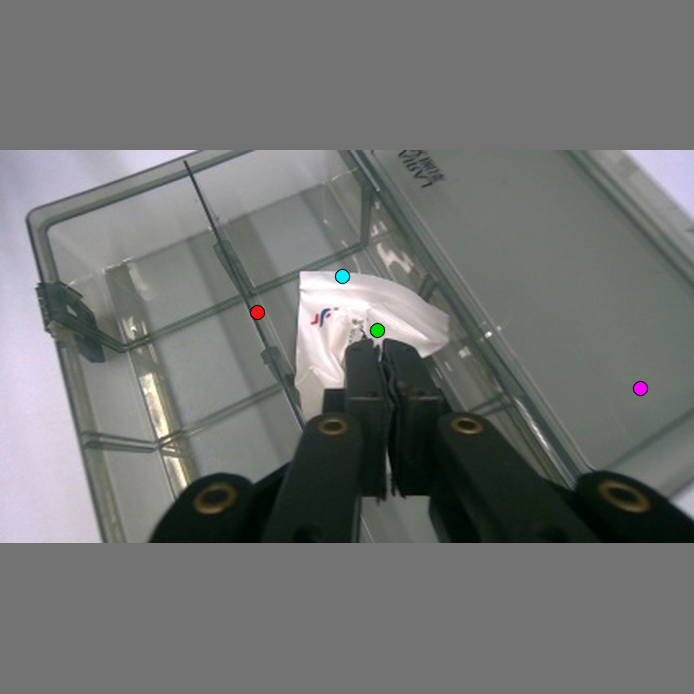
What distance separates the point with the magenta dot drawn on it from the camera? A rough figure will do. around 156 mm
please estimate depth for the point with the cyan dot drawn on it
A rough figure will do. around 160 mm
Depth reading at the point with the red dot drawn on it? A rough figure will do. around 167 mm
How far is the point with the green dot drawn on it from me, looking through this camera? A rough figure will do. around 136 mm
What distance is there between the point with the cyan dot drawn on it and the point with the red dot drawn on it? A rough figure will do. around 43 mm
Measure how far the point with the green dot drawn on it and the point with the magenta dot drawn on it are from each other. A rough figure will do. around 122 mm
